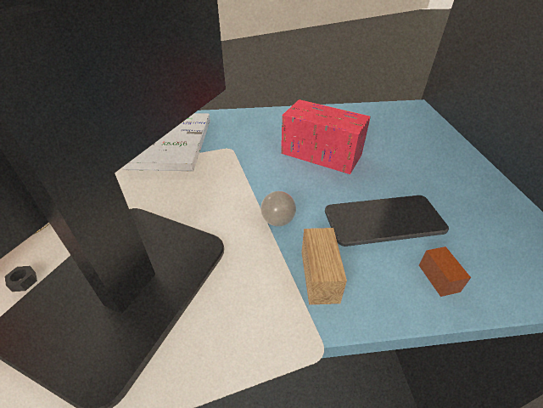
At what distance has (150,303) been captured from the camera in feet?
1.146

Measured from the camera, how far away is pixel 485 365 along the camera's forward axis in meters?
0.614

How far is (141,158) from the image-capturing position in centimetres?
54.0

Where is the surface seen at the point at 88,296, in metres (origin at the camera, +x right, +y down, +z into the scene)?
(-0.201, 0.101, 0.355)

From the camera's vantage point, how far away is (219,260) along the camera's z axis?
40.0 cm

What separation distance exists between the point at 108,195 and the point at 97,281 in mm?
88

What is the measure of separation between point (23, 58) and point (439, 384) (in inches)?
37.64

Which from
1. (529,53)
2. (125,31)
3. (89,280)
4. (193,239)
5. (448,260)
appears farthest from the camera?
(529,53)

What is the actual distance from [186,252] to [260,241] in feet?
0.315

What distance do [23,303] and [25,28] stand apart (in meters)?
0.292

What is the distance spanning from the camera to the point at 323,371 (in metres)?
0.960

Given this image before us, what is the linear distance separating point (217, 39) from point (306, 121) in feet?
0.596

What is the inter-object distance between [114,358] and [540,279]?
482mm

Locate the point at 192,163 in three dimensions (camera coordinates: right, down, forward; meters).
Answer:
(-0.131, -0.066, 0.532)

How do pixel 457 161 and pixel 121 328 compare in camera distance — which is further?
pixel 457 161

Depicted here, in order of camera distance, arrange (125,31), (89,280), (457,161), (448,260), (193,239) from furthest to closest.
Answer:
(457,161)
(193,239)
(448,260)
(89,280)
(125,31)

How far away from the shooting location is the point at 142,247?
340 mm

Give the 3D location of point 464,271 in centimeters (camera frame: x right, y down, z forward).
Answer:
(21.5, 7.5, 35.9)

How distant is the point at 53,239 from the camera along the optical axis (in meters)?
0.429

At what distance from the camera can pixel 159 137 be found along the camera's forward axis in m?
0.357

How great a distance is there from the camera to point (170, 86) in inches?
13.81

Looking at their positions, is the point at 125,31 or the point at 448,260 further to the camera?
the point at 448,260

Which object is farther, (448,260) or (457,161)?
(457,161)
